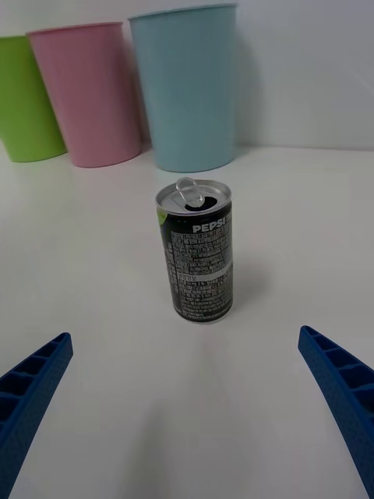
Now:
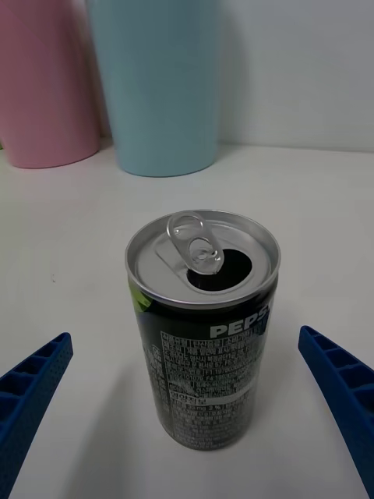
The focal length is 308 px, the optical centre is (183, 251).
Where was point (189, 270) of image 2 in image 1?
[186, 205]
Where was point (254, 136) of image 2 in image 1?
[268, 139]
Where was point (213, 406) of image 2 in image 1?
[200, 282]
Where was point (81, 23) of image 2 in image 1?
[129, 53]
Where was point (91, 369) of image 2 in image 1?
[134, 286]
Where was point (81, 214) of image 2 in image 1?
[127, 198]
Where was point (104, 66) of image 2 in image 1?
[146, 88]
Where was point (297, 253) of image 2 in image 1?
[282, 224]
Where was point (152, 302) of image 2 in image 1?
[167, 214]
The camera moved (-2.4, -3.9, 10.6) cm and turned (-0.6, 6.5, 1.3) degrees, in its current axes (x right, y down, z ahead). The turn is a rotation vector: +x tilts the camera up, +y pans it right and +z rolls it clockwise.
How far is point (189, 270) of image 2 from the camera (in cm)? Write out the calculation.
In image 1: (186, 205)
Lens distortion: small
Without the rotation = (186, 205) rotated by (0.6, -6.5, -1.3) degrees = (150, 202)
Shift in y = 202 - 270 = -68 px
Pixels from centre = 202 - 251 = -49 px
Depth = (focal length · move down - pixels from centre · move ahead) / shift = (308 · (-3.9) - (-49) · 10.6) / (-68) = (-1201.2 - (-519.4)) / (-68) = -681.8 / (-68) = 10.0 cm
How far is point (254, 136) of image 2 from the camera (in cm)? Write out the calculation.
In image 1: (268, 139)
Lens distortion: small
Without the rotation = (268, 139) rotated by (0.6, -6.5, -1.3) degrees = (229, 137)
Shift in x = 229 - 254 = -25 px
Pixels from centre = 229 - 183 = 46 px
Depth = (focal length · move right - pixels from centre · move ahead) / shift = (308 · (-2.4) - 46 · 10.6) / (-25) = (-739.2 - 487.6) / (-25) = -1226.8 / (-25) = 49.1 cm
